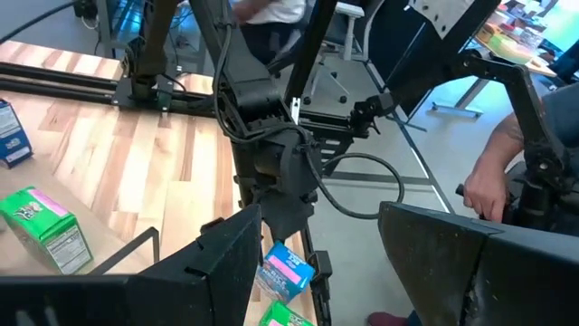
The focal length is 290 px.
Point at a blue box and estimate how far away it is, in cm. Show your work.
Location: (284, 275)
Edge pixels: (264, 262), (302, 290)
Apparent size = √((302 - 264)² + (290 - 262)²) = 47 px
Physical size ≈ 6.9 cm
Distance from the camera = focal length · physical size / apparent size = 290 · 6.9 / 47 = 42.6 cm
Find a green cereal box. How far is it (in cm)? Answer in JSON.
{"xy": [42, 225], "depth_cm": 33.0}
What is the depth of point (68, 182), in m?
0.56
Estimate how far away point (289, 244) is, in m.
0.63
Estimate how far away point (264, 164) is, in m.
0.34
